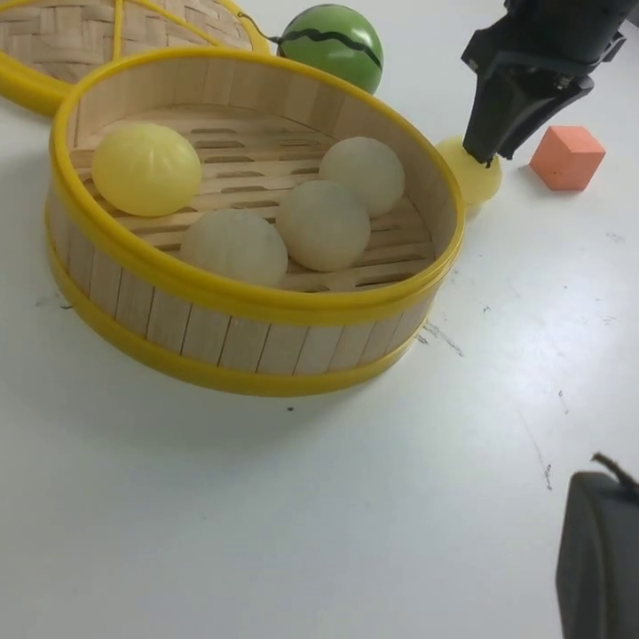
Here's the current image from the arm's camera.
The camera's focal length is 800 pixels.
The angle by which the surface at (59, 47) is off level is 15 deg.
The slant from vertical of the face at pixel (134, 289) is 3 deg.
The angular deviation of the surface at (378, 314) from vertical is 2 deg.
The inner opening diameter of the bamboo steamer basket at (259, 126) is 210 mm.
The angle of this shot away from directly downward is 47 deg.
